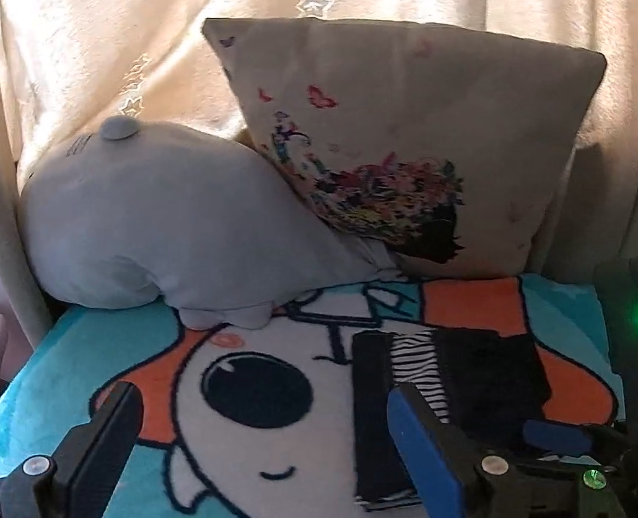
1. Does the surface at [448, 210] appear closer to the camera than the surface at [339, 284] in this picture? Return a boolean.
True
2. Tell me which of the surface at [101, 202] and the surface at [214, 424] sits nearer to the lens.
The surface at [214, 424]
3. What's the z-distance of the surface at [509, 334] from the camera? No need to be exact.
38 centimeters
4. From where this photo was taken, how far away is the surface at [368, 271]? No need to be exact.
45 centimeters
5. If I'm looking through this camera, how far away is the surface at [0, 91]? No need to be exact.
35 centimeters
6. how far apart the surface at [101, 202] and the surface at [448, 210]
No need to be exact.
35 centimeters
